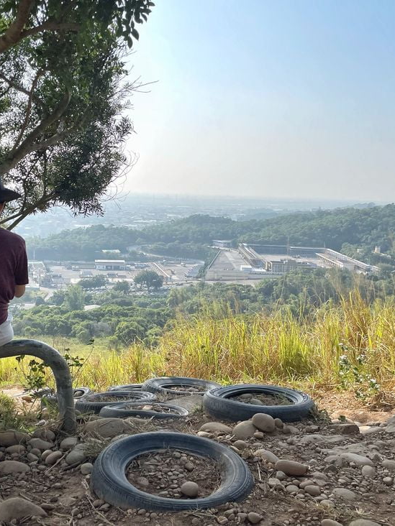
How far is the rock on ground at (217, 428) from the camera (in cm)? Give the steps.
Endpoints: (199, 428), (232, 430)
Real size ≈ 23.5 cm
Apparent size = √((232 − 199)² + (430 − 428)²) = 33 px
Focal length ≈ 530 px
Depth = focal length × real size ÷ apparent size = 530 × 23.5 ÷ 33 = 377.4 cm
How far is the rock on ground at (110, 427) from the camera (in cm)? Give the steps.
Endpoints: (83, 428), (132, 428)
Real size ≈ 32.3 cm
Apparent size = 132 − 83 = 49 px
Depth = focal length × real size ÷ apparent size = 530 × 32.3 ÷ 49 = 349.4 cm
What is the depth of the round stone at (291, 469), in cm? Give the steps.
Endpoints: (275, 465), (308, 471)
Real size ≈ 18.5 cm
Apparent size = √((308 − 275)² + (471 − 465)²) = 34 px
Depth = focal length × real size ÷ apparent size = 530 × 18.5 ÷ 34 = 288.4 cm
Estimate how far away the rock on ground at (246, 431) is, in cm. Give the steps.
Endpoints: (232, 430), (257, 430)
Real size ≈ 17.0 cm
Apparent size = 257 − 232 = 25 px
Depth = focal length × real size ÷ apparent size = 530 × 17.0 ÷ 25 = 360.4 cm
